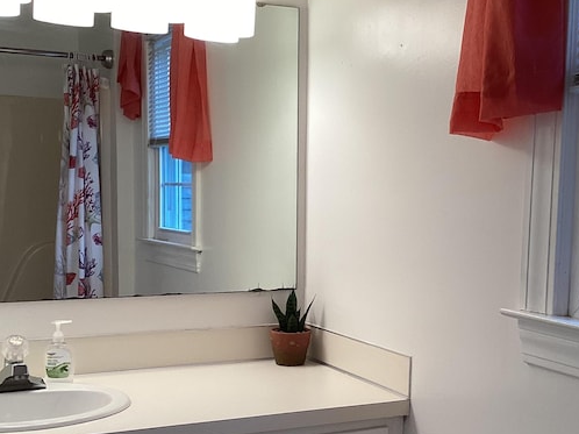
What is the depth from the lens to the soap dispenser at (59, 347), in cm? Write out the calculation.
Edge pixels: (59, 319), (59, 381)
Physical span across the line of sight ≈ 15.3 cm
Span in the image = 381 - 319 = 62 px
Focal length ≈ 790 px
Distance = focal length × physical span / span in the image = 790 × 15.3 / 62 = 195.0 cm
